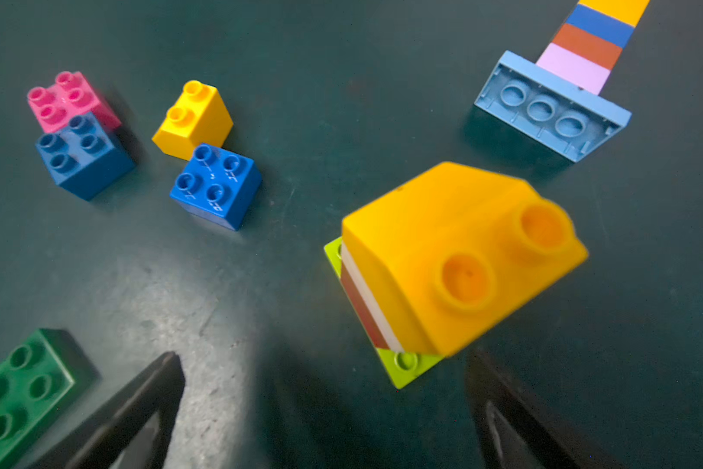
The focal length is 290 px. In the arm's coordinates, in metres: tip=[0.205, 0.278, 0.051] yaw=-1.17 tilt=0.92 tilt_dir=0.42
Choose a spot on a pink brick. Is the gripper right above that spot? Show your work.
Pink brick: at (61, 101)
Going straight down, the gripper lands at: (318, 369)
Error right in the image ≈ -0.151 m
Error up in the image ≈ 0.128 m
Image right, in the arm's axes = (cos(yaw), sin(yaw)) = (cos(-1.17), sin(-1.17)) = (0.390, -0.921)
Image up, in the arm's axes = (-sin(yaw), cos(yaw)) = (0.921, 0.390)
Move = error right × image right + error up × image up = -0.151 × (0.390, -0.921) + 0.128 × (0.921, 0.390) = (0.059, 0.189) m
Goal = tip + move = (0.205, 0.278) + (0.059, 0.189) = (0.264, 0.467) m
Length of the move = √(0.059² + 0.189²) = 0.198 m
Lined up (within 0.02 m)? 0.198 ≥ 0.02, so no
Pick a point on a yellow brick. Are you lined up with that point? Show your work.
Yellow brick: at (196, 121)
Going straight down, the gripper lands at: (318, 369)
Error right in the image ≈ -0.064 m
Error up in the image ≈ 0.108 m
Image right, in the arm's axes = (cos(yaw), sin(yaw)) = (cos(-1.17), sin(-1.17)) = (0.390, -0.921)
Image up, in the arm's axes = (-sin(yaw), cos(yaw)) = (0.921, 0.390)
Move = error right × image right + error up × image up = -0.064 × (0.390, -0.921) + 0.108 × (0.921, 0.390) = (0.075, 0.101) m
Goal = tip + move = (0.205, 0.278) + (0.075, 0.101) = (0.280, 0.379) m
Length of the move = √(0.075² + 0.101²) = 0.126 m
Lined up (within 0.02 m)? 0.126 ≥ 0.02, so no
